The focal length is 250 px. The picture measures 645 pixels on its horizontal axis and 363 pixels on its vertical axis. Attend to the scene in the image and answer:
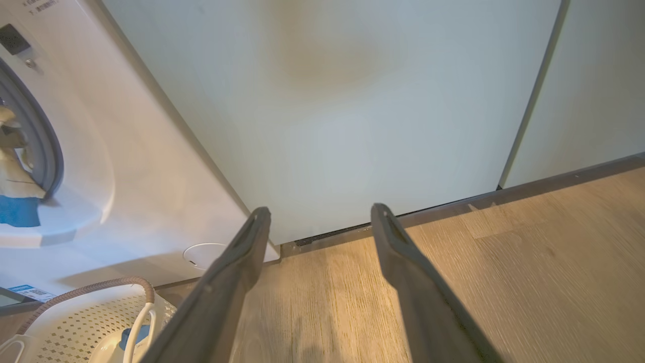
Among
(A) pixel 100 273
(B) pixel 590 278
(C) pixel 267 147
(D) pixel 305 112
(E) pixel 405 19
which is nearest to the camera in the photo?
(E) pixel 405 19

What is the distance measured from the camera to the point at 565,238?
424mm

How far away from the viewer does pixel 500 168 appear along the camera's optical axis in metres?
0.385

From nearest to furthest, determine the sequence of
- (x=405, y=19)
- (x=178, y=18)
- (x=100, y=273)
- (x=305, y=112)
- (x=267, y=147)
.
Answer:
(x=178, y=18) < (x=405, y=19) < (x=305, y=112) < (x=267, y=147) < (x=100, y=273)

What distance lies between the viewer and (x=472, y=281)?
0.417 m

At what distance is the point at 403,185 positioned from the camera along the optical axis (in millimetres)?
384

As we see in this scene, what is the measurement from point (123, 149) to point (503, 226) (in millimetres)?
629

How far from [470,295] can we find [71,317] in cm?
73.3

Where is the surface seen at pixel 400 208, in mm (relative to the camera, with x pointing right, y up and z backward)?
(138, -46, -428)

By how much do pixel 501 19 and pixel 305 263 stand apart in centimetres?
48.3

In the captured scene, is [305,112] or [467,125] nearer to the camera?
[305,112]

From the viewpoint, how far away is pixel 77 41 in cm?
19.7

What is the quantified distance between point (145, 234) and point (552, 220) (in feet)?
2.399

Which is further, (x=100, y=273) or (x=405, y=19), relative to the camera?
(x=100, y=273)

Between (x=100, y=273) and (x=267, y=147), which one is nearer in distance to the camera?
(x=267, y=147)

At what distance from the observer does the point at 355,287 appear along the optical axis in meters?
0.456

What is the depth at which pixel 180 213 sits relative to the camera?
1.197ft

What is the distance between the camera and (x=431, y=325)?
6.2cm

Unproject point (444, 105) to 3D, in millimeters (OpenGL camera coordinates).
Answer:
(147, 92, -290)

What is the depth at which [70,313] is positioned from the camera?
433 mm

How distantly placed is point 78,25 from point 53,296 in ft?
2.091

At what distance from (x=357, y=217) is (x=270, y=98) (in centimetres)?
25.7

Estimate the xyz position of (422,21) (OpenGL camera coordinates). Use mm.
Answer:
(94, 150, -223)
